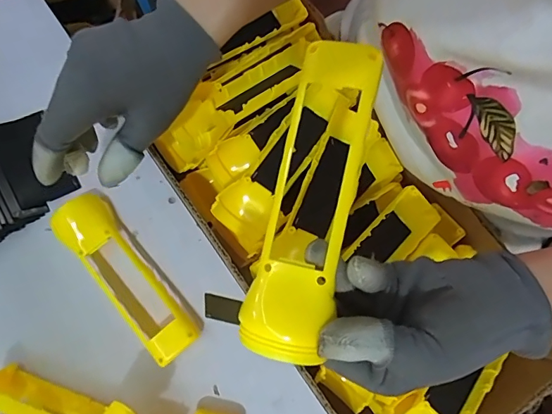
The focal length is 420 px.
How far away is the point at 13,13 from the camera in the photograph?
1.483ft

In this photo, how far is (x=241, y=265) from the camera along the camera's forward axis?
391mm

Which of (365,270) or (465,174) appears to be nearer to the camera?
(365,270)

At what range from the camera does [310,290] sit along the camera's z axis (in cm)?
20.9

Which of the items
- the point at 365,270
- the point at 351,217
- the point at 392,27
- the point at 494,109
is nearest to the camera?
the point at 365,270

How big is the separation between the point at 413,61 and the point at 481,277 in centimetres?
14.1

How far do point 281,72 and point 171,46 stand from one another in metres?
0.145

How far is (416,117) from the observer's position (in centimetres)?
30.1

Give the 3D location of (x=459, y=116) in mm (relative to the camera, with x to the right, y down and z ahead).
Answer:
(119, -59, 272)

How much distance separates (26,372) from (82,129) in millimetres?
222

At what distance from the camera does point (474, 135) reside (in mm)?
269

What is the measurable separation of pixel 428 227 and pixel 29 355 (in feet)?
1.194

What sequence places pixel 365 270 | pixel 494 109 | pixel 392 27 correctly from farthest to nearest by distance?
pixel 392 27 > pixel 494 109 > pixel 365 270

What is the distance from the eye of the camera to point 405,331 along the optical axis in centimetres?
21.0

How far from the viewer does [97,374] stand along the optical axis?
35.5cm

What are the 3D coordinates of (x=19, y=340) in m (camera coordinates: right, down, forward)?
(-0.223, 0.116, 0.364)

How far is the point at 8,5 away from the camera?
1.472ft

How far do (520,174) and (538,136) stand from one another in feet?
0.087

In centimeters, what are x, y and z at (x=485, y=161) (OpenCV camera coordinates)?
(13.5, -2.9, 26.9)

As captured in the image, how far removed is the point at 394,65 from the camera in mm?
295

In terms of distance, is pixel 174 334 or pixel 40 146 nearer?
pixel 40 146

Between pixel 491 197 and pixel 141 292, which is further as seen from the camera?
pixel 141 292

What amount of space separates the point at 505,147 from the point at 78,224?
334 mm
